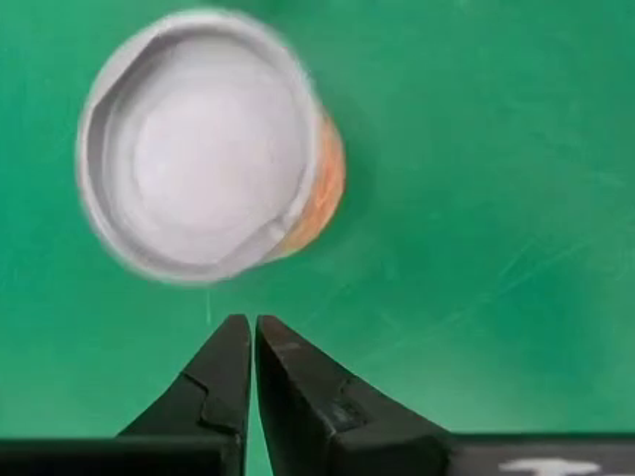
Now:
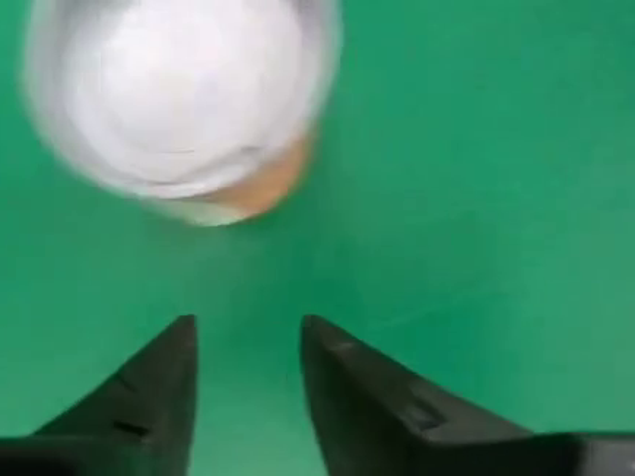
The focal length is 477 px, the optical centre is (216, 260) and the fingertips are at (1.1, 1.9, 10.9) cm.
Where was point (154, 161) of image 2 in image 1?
[202, 243]
